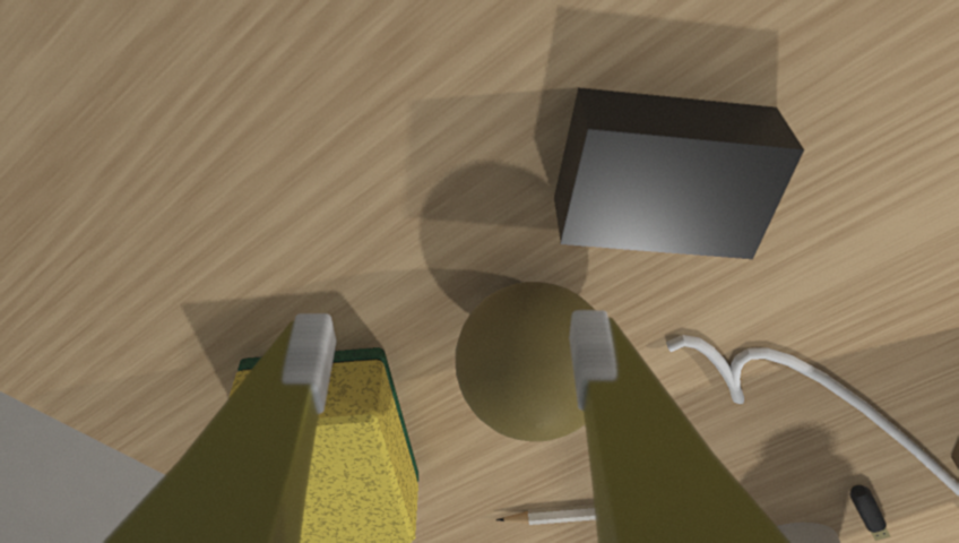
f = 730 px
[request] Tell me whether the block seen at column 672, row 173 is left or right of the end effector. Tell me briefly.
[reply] Right!
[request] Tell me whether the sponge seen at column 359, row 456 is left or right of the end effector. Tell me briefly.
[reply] Left!
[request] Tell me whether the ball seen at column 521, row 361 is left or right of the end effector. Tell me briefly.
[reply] Right!
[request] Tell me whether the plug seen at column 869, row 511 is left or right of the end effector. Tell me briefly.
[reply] Right!
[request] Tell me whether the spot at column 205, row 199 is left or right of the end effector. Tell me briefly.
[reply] Left!
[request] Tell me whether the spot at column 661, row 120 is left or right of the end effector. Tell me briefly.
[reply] Right!
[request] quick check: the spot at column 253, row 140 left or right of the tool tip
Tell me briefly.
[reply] Left, as far as I can tell.
